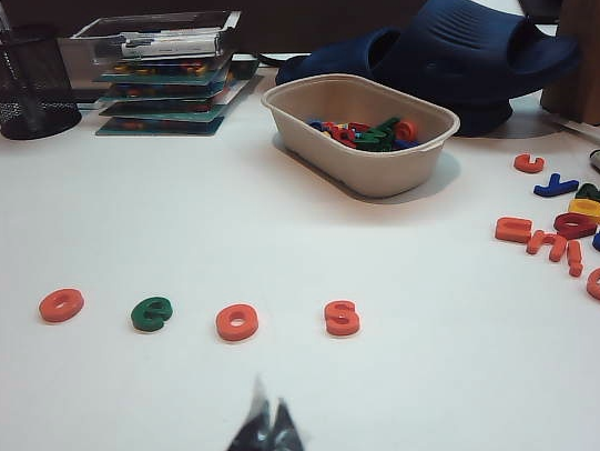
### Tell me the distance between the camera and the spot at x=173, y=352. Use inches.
11.1

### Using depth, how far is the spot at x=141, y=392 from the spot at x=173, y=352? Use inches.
1.1

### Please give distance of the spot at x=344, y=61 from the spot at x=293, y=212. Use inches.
8.4

